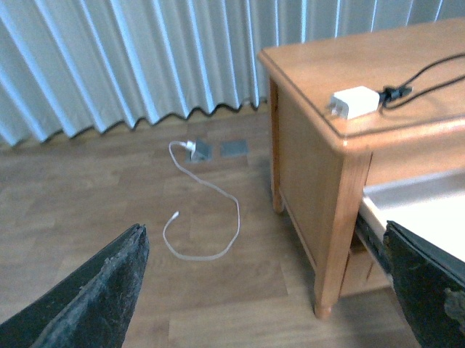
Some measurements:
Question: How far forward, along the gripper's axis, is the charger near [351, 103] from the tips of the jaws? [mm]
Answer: Approx. 271 mm.

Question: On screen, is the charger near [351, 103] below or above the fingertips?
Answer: Above.

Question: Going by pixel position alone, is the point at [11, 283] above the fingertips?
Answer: No.

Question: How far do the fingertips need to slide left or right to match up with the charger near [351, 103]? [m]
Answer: 0.135 m to the right.

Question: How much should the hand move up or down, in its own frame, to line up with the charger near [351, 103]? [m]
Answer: 0.027 m down.

